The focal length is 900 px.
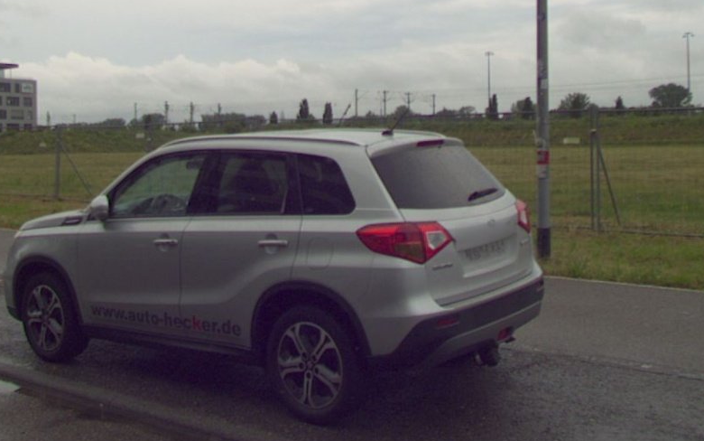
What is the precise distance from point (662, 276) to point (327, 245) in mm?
5226

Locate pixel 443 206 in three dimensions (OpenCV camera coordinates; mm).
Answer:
(499, -79, 5006)

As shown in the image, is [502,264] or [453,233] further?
[502,264]

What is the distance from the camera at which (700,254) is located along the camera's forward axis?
10750 millimetres

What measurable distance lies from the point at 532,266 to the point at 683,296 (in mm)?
3113

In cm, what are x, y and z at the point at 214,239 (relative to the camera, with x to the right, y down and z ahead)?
(-83, 11, 544)

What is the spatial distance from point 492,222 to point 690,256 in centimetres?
610

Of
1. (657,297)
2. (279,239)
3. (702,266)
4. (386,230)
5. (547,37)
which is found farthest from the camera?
(547,37)

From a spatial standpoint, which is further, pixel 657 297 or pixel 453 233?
pixel 657 297

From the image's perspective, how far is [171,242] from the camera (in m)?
5.64

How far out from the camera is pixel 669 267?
9.44 metres

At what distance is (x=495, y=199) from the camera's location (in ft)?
17.4

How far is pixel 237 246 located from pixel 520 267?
170cm

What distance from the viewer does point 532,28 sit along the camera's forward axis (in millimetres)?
10092

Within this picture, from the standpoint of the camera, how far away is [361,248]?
15.9 ft

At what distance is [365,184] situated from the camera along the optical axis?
4.98 meters

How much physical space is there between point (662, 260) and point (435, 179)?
5368 mm

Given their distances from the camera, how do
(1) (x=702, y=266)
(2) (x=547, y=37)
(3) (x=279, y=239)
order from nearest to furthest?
(3) (x=279, y=239) < (1) (x=702, y=266) < (2) (x=547, y=37)

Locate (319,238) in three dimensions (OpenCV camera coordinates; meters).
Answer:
(-0.18, 0.09, 5.01)

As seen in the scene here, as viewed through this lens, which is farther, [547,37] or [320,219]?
[547,37]

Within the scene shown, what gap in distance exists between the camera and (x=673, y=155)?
5356cm

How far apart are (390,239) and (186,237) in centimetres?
140

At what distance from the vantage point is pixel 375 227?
4.96m
